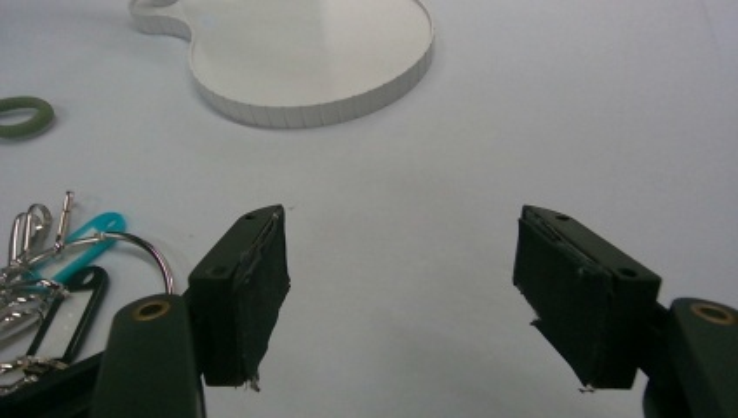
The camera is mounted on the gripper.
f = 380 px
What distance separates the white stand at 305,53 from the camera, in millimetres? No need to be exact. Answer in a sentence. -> Looking through the camera, the white stand at 305,53 is about 247 millimetres away.
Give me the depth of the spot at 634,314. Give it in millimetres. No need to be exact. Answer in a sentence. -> From the viewpoint of this photo, the spot at 634,314 is 67 millimetres away.
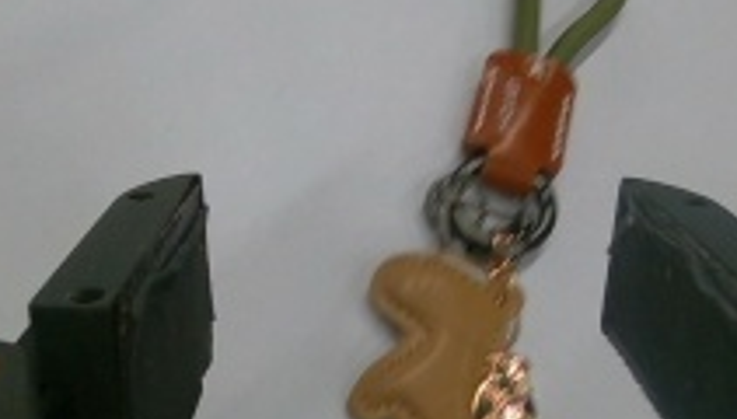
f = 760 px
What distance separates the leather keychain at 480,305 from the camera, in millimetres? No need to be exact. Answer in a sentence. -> Looking through the camera, the leather keychain at 480,305 is about 168 millimetres away.
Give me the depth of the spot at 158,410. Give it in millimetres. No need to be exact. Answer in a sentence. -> From the viewpoint of this photo, the spot at 158,410 is 83 millimetres away.
